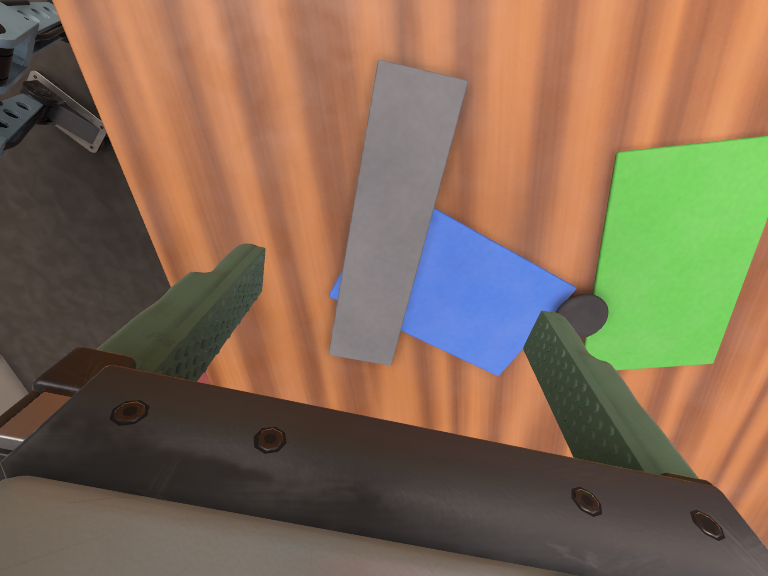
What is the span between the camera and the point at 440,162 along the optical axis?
0.267 meters

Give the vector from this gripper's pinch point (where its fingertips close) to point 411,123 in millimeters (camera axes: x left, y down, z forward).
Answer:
(-12, -117, 103)

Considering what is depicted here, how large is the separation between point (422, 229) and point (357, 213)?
0.168ft

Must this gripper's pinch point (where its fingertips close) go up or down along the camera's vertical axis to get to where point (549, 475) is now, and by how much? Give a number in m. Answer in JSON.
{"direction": "down", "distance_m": 0.026}

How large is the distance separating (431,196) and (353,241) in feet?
0.227

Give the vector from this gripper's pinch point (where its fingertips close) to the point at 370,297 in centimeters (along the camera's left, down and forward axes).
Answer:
(1.8, 0.3, 16.6)

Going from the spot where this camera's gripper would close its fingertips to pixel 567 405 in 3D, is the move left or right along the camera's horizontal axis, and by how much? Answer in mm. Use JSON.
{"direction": "right", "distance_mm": 51}

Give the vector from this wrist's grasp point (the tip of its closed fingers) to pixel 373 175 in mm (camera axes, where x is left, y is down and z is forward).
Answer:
(14, -86, 119)

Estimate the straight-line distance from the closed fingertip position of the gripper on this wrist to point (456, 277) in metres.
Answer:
0.169

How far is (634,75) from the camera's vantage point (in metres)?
0.246

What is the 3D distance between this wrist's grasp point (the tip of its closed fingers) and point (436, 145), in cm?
15.4

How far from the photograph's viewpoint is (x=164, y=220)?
299mm

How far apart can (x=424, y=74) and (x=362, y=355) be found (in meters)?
0.231

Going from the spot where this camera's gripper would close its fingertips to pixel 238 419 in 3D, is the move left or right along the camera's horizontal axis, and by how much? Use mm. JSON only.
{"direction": "left", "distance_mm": 29}

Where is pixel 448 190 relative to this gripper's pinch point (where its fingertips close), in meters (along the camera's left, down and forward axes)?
(-0.042, -0.078, 0.130)

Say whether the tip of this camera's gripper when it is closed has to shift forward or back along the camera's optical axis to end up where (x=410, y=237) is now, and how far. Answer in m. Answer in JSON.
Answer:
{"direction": "forward", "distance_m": 0.141}

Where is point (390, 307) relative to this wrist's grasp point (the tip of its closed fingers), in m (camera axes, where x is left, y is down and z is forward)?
(0.001, 0.012, 0.171)

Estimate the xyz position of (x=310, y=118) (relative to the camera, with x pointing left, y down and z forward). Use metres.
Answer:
(0.051, -0.118, 0.262)

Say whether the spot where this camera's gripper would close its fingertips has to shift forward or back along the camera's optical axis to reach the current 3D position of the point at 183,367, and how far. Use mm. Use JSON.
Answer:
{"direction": "back", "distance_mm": 60}

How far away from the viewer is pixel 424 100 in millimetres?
249
